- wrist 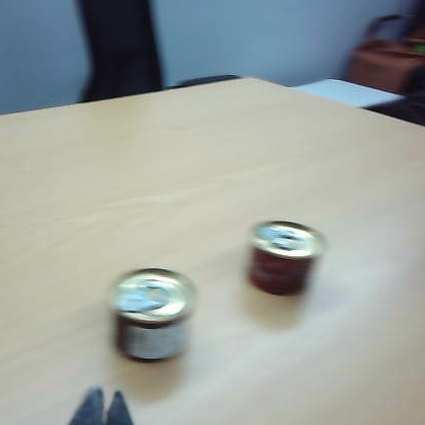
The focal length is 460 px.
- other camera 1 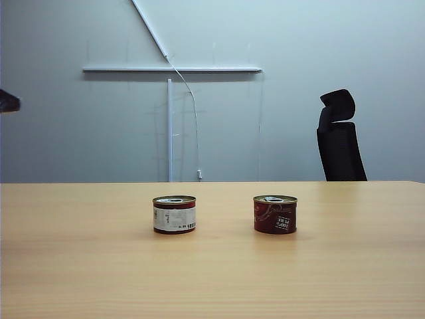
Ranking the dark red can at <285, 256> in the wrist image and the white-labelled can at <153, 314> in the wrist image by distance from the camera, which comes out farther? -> the dark red can
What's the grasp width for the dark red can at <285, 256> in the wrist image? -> 4.7cm
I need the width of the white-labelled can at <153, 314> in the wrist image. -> 4.8cm
